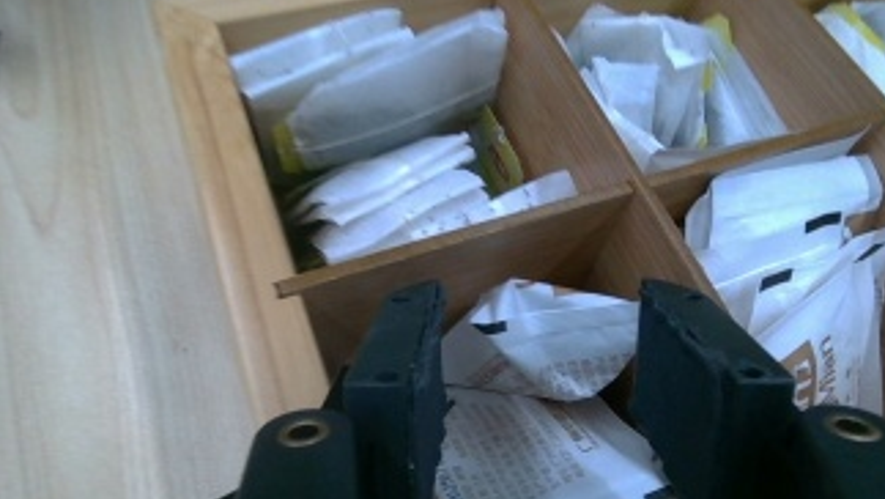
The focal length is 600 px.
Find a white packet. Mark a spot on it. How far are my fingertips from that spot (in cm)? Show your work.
Where the fingertips would meet: pixel (536, 320), depth ≈ 11.2 cm
White packet: pixel (398, 97), depth ≈ 14.3 cm
Forward = object depth - fingertip depth = 14.3 - 11.2 = 3.1 cm
Right of the fingertips ≈ -3.1 cm
Down from the fingertips ≈ -5.2 cm
Distance = √(forward² + right² + down²) = √(3.1² + (-3.1)² + (-5.2)²) = 6.8 cm
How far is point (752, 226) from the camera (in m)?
0.129
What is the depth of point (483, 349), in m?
0.122
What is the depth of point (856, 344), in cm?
13.7
